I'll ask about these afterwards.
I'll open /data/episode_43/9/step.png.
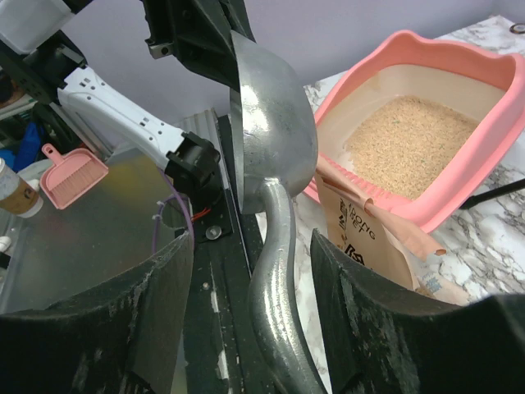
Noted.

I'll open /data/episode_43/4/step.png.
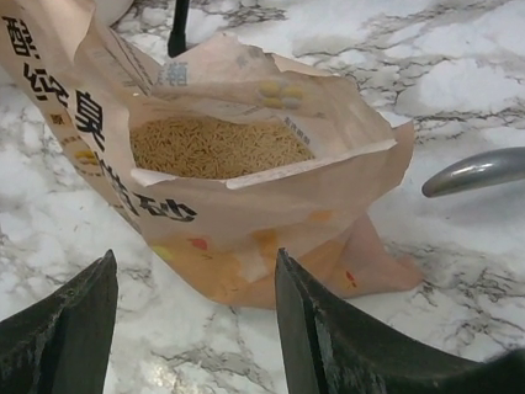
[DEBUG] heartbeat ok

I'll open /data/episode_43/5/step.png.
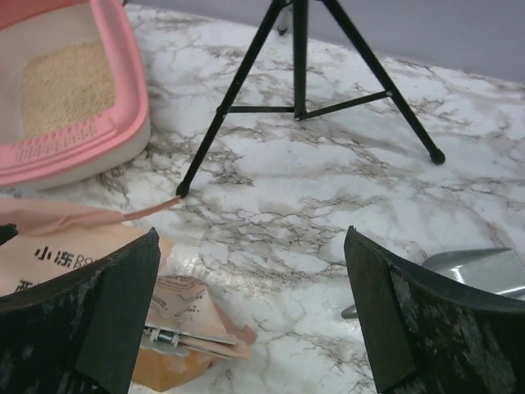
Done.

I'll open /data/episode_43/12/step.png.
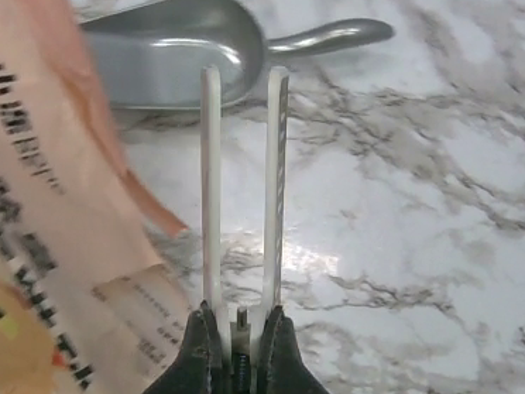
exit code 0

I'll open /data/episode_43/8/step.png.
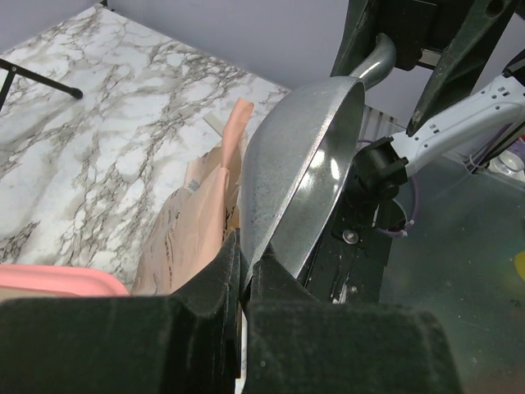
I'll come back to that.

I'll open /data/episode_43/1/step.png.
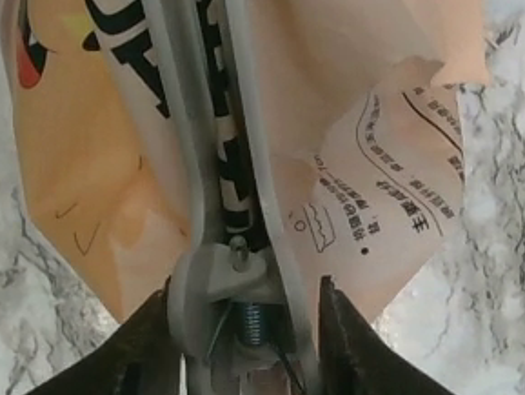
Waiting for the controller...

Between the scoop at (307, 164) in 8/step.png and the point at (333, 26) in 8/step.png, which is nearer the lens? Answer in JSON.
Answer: {"estimate": "scoop at (307, 164) in 8/step.png"}
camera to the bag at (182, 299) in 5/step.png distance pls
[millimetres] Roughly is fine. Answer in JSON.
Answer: {"estimate_mm": 354}
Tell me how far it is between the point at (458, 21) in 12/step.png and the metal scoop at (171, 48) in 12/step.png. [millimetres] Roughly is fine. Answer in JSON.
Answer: {"estimate_mm": 234}
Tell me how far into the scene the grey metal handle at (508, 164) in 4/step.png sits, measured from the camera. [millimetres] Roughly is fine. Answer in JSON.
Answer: {"estimate_mm": 284}
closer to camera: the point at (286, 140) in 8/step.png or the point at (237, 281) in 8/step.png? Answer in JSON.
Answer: {"estimate": "point at (237, 281) in 8/step.png"}
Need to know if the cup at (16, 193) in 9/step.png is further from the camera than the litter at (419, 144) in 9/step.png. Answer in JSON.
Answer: {"estimate": true}
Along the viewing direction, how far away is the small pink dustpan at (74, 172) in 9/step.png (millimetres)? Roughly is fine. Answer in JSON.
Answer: {"estimate_mm": 786}
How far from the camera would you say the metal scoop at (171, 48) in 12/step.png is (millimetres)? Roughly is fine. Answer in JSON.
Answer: {"estimate_mm": 419}
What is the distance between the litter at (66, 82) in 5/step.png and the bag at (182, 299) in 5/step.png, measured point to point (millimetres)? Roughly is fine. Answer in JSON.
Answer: {"estimate_mm": 505}
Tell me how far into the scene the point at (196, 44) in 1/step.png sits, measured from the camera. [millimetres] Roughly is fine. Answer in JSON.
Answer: {"estimate_mm": 113}
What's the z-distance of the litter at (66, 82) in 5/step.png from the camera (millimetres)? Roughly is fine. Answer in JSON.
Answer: {"estimate_mm": 605}
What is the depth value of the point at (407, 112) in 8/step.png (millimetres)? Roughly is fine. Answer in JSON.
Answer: {"estimate_mm": 790}
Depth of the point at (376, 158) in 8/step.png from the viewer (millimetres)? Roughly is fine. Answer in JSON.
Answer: {"estimate_mm": 525}
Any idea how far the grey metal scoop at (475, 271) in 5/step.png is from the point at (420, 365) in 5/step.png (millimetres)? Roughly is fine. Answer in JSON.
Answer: {"estimate_mm": 418}
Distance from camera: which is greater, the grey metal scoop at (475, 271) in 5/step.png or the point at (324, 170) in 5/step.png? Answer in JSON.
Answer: {"estimate": "point at (324, 170) in 5/step.png"}
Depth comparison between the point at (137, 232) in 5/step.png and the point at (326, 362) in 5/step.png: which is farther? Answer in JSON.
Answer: {"estimate": "point at (326, 362) in 5/step.png"}
